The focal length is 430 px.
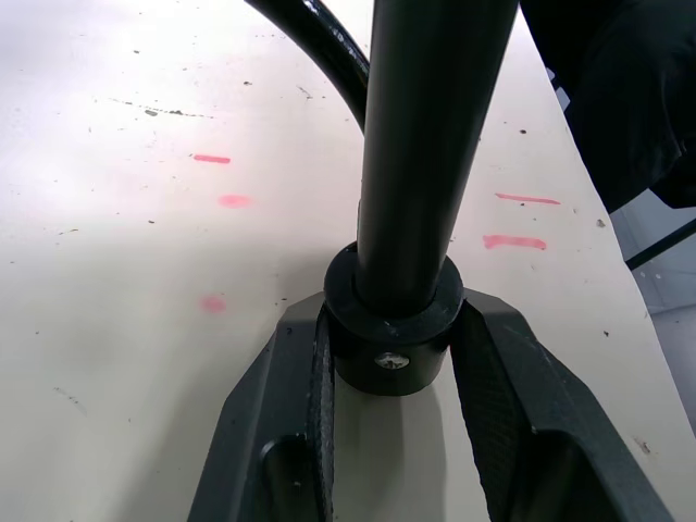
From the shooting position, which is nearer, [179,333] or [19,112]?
[179,333]

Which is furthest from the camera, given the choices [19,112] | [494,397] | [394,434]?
[19,112]

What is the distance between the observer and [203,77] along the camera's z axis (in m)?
0.154

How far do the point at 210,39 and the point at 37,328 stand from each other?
12.5 centimetres

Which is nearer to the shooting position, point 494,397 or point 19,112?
point 494,397

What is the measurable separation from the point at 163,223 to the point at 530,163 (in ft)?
0.420

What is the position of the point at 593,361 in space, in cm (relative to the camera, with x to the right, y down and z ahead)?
(6.6, 2.7, 11.5)

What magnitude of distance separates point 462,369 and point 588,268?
76 mm

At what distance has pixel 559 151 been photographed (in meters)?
0.166

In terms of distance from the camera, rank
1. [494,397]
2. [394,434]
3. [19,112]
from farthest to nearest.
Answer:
[19,112]
[394,434]
[494,397]

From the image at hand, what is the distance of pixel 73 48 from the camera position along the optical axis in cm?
15.1

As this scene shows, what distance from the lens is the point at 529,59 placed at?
20.2cm

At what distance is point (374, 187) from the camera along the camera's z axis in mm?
65

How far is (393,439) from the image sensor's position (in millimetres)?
94

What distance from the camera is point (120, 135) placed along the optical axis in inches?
5.26

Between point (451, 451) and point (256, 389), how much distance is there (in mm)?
51

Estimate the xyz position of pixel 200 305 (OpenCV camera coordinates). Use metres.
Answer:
(-0.037, 0.011, 0.105)

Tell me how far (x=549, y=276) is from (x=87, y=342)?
0.125m

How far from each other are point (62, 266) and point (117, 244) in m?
0.014

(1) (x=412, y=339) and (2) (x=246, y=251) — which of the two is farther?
(2) (x=246, y=251)

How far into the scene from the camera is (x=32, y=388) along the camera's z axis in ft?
0.291

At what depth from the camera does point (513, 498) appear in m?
0.064

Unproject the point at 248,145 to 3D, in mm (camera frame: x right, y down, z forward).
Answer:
(-33, -38, 141)
